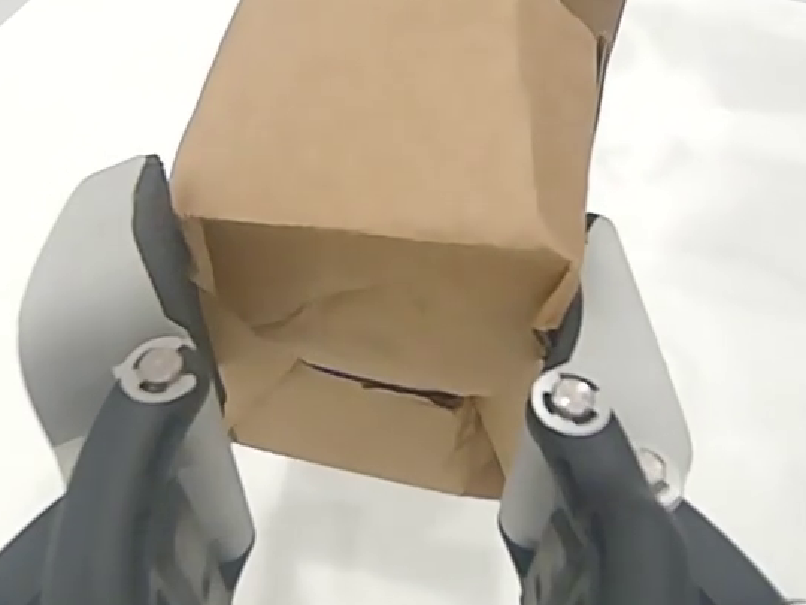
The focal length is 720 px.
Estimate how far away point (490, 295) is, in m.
0.11
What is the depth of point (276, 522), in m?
0.26
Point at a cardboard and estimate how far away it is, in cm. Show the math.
Position in the image: (379, 180)
Opposite edges: (186, 134), (582, 228)
Size in the image = √((582 - 186)² + (228 - 134)²) = 407 px
Real size ≈ 6.5 cm
Depth = focal length × real size / size in the image = 720 × 6.5 / 407 = 11.5 cm
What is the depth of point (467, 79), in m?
0.12
